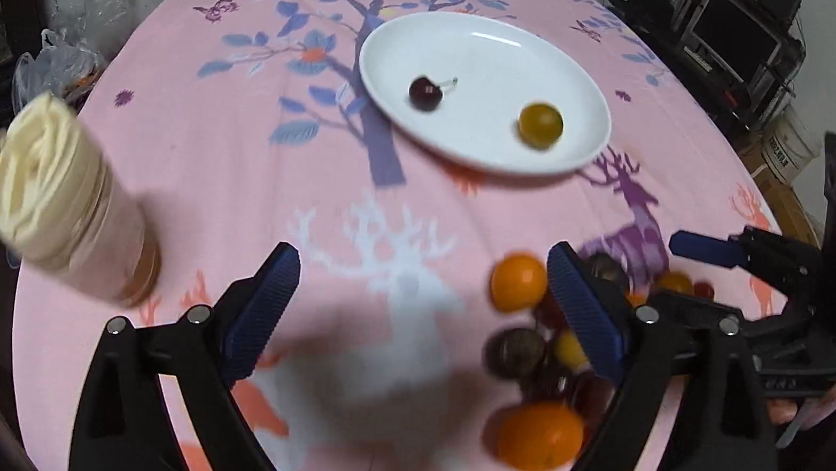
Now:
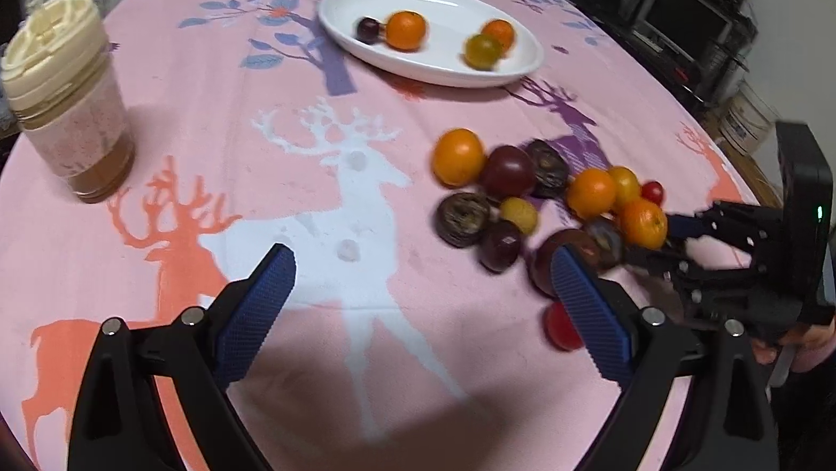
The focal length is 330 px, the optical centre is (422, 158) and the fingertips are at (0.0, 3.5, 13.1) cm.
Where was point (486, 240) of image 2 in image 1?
[538, 385]
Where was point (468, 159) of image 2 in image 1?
[530, 296]
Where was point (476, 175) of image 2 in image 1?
[535, 305]
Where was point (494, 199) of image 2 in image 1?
[549, 333]
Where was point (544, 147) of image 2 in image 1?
[606, 261]
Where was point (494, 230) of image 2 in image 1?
[547, 374]
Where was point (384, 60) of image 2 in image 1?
[436, 145]
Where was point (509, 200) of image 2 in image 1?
[563, 334]
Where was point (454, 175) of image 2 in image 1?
[513, 309]
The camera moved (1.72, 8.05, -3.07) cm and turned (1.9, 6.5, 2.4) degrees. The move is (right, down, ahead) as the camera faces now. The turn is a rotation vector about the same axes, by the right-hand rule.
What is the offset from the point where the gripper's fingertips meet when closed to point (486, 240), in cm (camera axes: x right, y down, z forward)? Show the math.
In image 1: (538, 385)
Lens distortion: too large to triangulate
Depth ≈ 17.4 cm
Right of the camera ≈ 3.5 cm
Down from the camera ≈ 4.5 cm
Offset = (right, down, depth) - fingertips = (3.5, 4.5, 17.4) - (0.0, 3.5, 13.1) = (3.5, 1.0, 4.3) cm
Is that point where the fingertips would close? no
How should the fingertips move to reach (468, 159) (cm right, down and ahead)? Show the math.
In image 1: (530, 296)
Lens distortion: too large to triangulate
Depth ≈ 20.5 cm
Right of the camera = (x - centre x) × depth / focal length = (468 - 422) × 20.5 / 330 = 2.9 cm
Down from the camera = (y - centre y) × depth / focal length = (159 - 158) × 20.5 / 330 = 0.1 cm
Offset = (right, down, depth) - fingertips = (2.9, 0.1, 20.5) - (0.0, 3.5, 13.1) = (2.9, -3.4, 7.4) cm
Is that point where the fingertips would close? no
